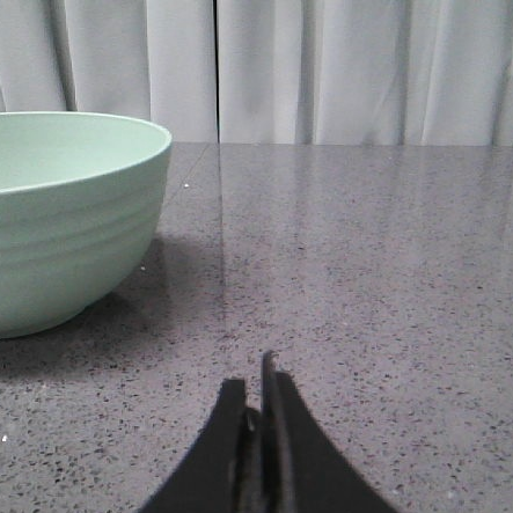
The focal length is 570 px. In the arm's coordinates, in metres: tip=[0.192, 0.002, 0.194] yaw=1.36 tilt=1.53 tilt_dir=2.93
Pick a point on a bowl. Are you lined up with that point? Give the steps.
Bowl: pixel (17, 214)
Going straight down, the gripper lands: below the image
Gap right in the image ≈ -0.097 m
Gap up in the image ≈ 0.127 m
Image right, in the arm's axes = (cos(yaw), sin(yaw)) = (cos(1.36), sin(1.36)) = (0.209, 0.978)
Image up, in the arm's axes = (-sin(yaw), cos(yaw)) = (-0.978, 0.209)
Move = gap right × image right + gap up × image up = -0.097 × (0.209, 0.978) + 0.127 × (-0.978, 0.209) = (-0.144, -0.068) m
Target = tip + move = (0.192, 0.002) + (-0.144, -0.068) = (0.048, -0.066) m
Distance to move = √((-0.144)² + (-0.068)²) = 0.159 m
Lined up (within 0.02 m)? 0.159 ≥ 0.02, so no
